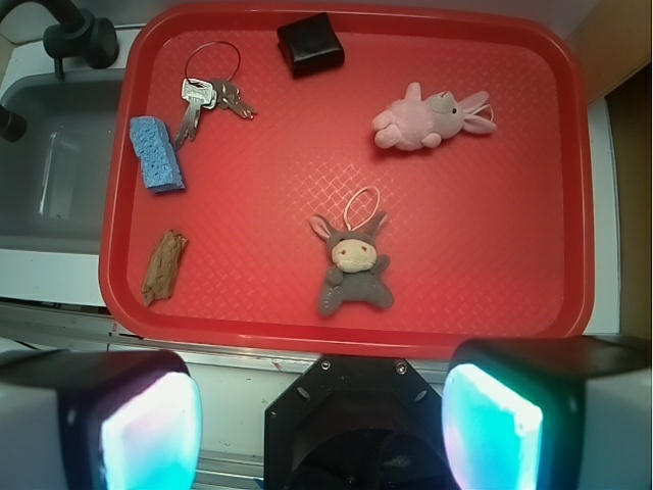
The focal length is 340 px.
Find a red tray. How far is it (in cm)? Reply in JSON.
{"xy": [571, 203], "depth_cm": 27.1}
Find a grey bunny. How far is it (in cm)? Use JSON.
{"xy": [353, 263], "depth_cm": 24.5}
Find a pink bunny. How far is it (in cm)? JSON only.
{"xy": [429, 119], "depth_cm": 26.0}
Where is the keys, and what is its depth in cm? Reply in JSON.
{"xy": [209, 97], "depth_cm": 28.9}
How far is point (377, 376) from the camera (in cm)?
25.8
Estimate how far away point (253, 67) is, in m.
0.30
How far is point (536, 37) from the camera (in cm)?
27.8
